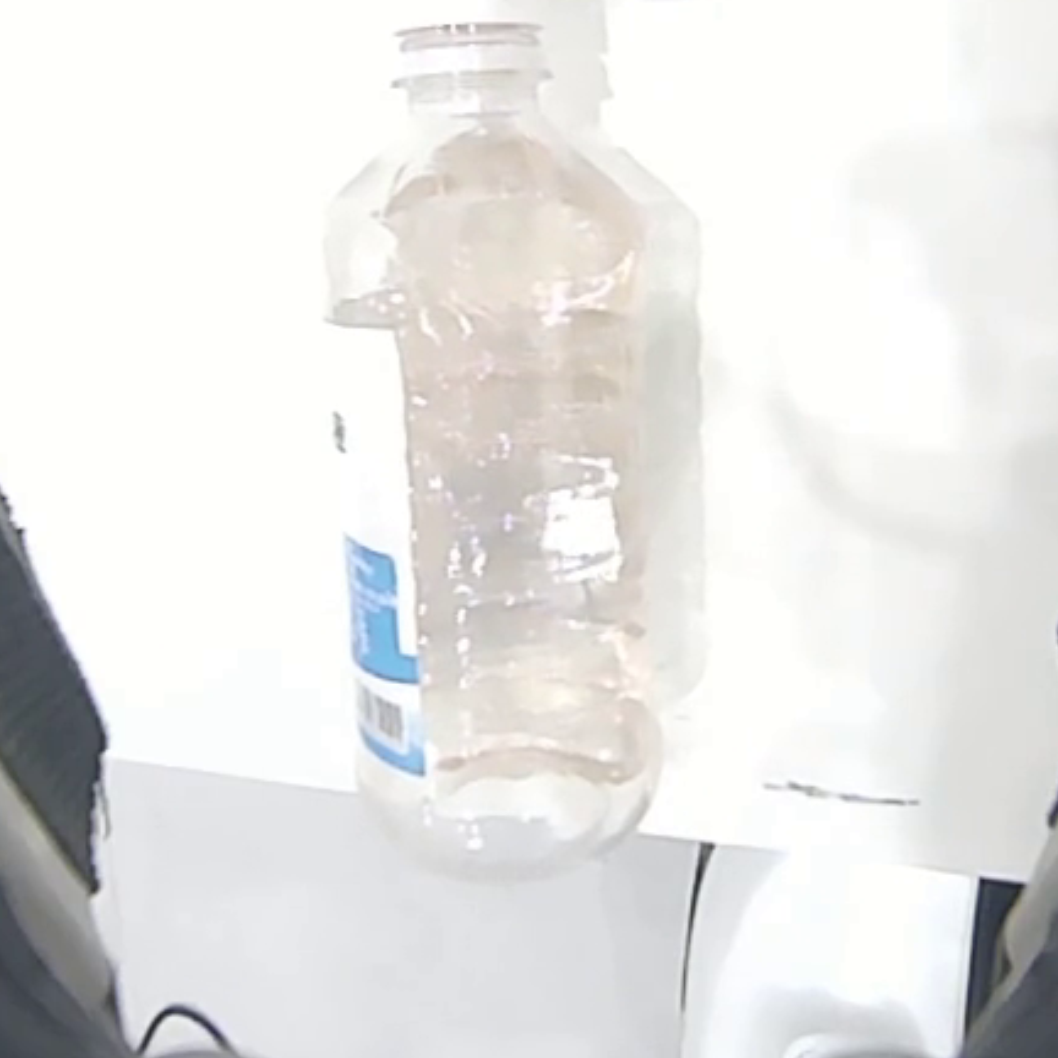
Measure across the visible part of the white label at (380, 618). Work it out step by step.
True span: about 9.2 cm
Edge pixels: (363, 330), (390, 782)
Apparent span = sqrt((390 - 363)^2 + (782 - 330)^2) = 453 px
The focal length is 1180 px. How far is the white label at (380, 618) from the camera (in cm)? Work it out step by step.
Distance = focal length * true span / apparent span = 1180 * 9.2 / 453 = 24.0 cm
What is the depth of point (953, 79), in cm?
24.1
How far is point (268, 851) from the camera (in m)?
1.108
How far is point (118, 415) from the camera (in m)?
0.300
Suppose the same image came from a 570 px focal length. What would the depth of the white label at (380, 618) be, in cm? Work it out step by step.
Distance = focal length * true span / apparent span = 570 * 9.2 / 453 = 11.6 cm
